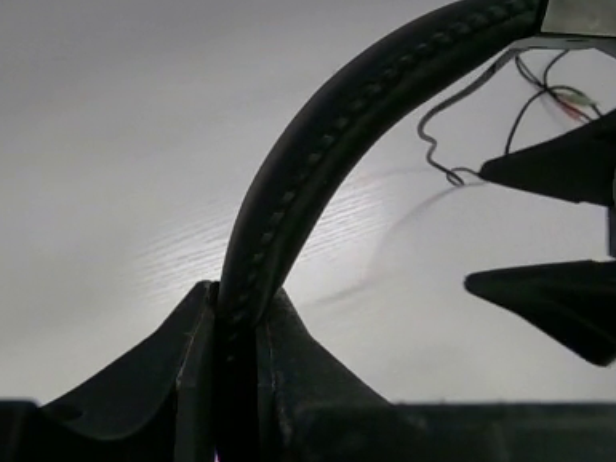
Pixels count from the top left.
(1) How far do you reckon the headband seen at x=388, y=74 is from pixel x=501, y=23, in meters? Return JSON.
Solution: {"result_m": 0.024}
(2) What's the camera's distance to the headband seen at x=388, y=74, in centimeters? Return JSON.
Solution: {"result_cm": 12.2}
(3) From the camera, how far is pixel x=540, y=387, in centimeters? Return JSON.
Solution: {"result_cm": 61.0}
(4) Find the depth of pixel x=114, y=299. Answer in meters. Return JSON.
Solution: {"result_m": 0.534}
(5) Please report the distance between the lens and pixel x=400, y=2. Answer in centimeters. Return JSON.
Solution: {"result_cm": 71.8}
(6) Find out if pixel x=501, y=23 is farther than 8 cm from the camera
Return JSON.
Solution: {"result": true}
